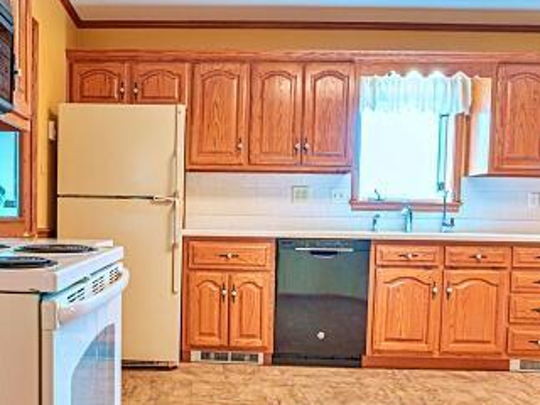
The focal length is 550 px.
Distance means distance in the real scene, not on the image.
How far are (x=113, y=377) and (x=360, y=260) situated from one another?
7.78ft

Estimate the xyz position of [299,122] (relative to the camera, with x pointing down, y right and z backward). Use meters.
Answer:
(-0.55, 0.19, -3.94)

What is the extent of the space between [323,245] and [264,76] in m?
1.23

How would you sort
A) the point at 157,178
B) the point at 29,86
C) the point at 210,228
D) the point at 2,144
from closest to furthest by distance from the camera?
the point at 29,86 < the point at 2,144 < the point at 157,178 < the point at 210,228

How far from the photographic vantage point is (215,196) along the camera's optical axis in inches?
163

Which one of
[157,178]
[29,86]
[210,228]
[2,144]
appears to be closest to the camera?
[29,86]

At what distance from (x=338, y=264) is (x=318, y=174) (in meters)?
0.76

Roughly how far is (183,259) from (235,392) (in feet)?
3.15

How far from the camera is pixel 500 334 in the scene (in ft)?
12.5

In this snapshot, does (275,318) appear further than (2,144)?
Yes

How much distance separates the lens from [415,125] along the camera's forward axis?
4.41 metres

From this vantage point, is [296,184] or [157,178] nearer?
[157,178]

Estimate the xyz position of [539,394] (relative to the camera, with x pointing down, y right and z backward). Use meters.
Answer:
(1.11, 1.52, -3.37)

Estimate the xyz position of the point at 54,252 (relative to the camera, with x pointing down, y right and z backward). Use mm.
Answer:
(137, -599, -1453)

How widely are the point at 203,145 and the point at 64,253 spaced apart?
251 centimetres

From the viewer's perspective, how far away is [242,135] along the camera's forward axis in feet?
12.7

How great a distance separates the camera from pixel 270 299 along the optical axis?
363cm

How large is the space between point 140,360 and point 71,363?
8.00 ft

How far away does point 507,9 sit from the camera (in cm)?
430

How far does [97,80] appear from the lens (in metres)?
3.73

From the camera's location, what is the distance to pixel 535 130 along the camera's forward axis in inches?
162

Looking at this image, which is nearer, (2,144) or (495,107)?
(2,144)

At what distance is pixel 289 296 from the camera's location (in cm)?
365
